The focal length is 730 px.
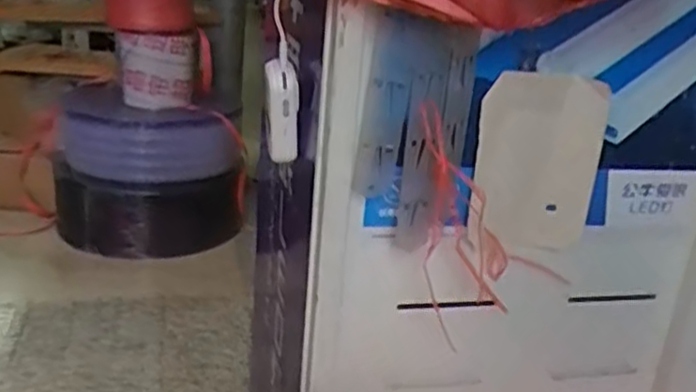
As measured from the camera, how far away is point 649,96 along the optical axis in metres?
0.58

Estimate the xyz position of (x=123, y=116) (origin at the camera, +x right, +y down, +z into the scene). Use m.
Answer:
(-0.532, -0.188, 1.727)

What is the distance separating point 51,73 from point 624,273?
186.9cm

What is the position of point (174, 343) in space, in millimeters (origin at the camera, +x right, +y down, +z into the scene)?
(-368, 312, 1543)

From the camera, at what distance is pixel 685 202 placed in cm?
62.4

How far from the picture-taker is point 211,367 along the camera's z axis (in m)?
1.49

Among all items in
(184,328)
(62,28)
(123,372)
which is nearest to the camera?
(123,372)

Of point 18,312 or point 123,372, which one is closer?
point 123,372

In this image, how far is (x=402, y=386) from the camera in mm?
623

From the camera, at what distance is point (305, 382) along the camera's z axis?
60.1cm

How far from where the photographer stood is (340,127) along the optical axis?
509mm

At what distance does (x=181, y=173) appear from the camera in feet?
5.96

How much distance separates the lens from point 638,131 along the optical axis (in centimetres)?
58.8

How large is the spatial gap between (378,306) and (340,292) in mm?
37

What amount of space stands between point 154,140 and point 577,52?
1.36m

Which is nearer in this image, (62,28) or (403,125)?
(403,125)

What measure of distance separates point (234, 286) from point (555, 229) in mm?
1297

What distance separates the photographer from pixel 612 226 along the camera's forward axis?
0.62 m

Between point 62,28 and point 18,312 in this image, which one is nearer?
point 18,312

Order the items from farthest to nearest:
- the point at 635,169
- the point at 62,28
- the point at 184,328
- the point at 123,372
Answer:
1. the point at 62,28
2. the point at 184,328
3. the point at 123,372
4. the point at 635,169

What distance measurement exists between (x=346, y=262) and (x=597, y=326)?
0.815 ft

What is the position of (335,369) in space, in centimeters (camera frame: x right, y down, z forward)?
(-1.0, 14.2, 60.0)
